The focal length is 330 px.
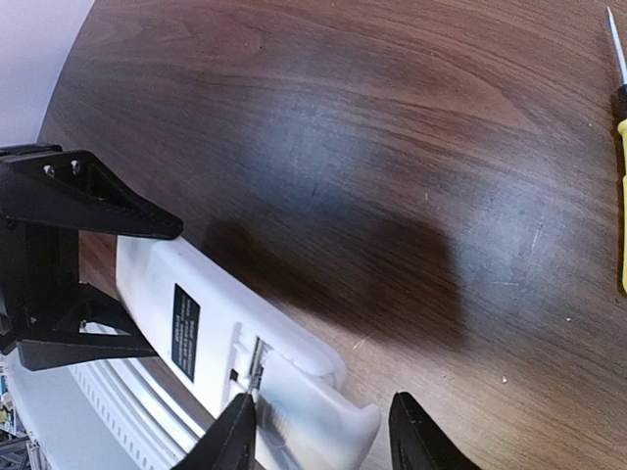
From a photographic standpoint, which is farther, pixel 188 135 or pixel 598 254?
pixel 188 135

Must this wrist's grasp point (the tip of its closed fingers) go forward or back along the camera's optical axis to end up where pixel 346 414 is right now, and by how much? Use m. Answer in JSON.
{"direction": "back", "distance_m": 0.018}

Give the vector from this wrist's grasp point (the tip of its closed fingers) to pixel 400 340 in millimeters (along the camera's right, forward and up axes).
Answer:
(39, 65, 1)

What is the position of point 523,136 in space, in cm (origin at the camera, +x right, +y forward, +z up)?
(9.9, 13.5, 4.7)

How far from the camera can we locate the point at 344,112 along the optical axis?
17.5 cm

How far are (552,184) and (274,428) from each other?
0.504 feet

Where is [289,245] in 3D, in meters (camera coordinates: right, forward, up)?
(-0.016, 0.185, -0.007)

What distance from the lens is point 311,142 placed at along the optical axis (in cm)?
18.3

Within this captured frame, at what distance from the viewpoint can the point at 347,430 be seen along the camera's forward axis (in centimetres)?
7.3

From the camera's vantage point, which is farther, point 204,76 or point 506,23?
point 204,76

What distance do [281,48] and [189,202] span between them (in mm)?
122

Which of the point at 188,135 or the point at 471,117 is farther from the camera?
the point at 188,135

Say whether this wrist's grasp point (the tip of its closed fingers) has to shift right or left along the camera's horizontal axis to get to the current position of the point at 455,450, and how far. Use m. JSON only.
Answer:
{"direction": "right", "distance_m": 0.029}

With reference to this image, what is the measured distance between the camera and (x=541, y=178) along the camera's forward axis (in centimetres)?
13.1

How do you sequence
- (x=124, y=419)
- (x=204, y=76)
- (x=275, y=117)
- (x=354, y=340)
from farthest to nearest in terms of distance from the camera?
1. (x=124, y=419)
2. (x=204, y=76)
3. (x=275, y=117)
4. (x=354, y=340)

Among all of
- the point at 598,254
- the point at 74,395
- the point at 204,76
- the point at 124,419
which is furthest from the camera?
the point at 74,395

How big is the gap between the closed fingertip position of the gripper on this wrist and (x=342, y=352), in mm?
79

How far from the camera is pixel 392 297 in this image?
0.160 meters

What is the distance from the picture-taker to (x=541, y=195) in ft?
0.430

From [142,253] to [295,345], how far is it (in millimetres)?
82

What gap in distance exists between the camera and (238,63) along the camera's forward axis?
21.0 centimetres

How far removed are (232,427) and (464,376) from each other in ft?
0.392

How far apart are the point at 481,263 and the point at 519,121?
7.2 cm

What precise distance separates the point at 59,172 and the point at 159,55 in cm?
20.0

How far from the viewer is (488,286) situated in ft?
0.461

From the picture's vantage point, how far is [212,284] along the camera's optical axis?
4.04 inches

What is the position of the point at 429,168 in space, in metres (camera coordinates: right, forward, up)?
(0.054, 0.155, 0.031)
